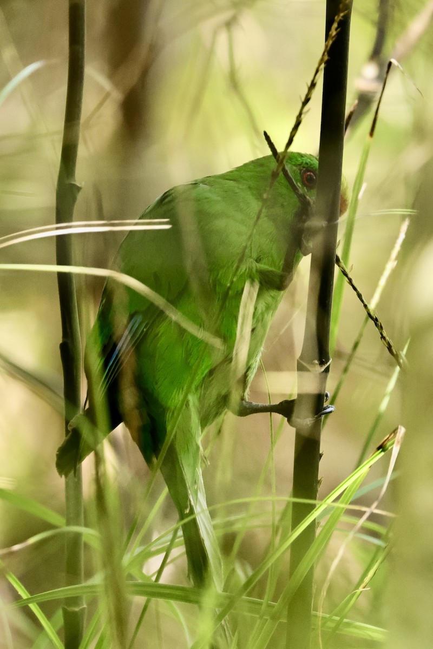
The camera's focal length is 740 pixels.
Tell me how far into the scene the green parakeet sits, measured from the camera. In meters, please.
Approximately 0.377 m.

